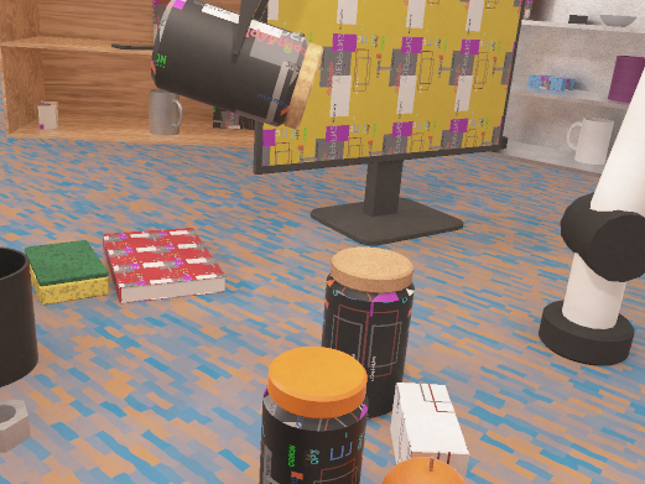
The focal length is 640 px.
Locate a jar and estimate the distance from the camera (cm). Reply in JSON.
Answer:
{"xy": [370, 317], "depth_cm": 51.0}

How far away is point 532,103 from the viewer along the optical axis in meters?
1.76

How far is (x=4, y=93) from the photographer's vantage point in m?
1.44

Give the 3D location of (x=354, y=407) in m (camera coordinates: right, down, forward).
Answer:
(0.019, 0.097, 0.372)

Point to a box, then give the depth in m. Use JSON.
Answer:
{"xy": [427, 426], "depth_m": 0.469}

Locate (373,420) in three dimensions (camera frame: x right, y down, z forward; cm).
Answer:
(4.4, 15.4, 55.0)

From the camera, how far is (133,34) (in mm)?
1690

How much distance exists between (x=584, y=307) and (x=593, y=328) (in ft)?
0.08

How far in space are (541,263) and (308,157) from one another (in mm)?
376

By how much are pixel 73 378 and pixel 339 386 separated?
12.44 inches

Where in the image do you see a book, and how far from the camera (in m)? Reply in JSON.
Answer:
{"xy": [161, 265], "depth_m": 0.780}

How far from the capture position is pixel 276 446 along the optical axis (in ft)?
1.24

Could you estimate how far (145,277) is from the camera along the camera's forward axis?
0.74 m

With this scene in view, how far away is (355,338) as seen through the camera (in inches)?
20.41

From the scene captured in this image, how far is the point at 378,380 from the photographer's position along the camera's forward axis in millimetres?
532

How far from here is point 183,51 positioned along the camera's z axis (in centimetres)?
55.3
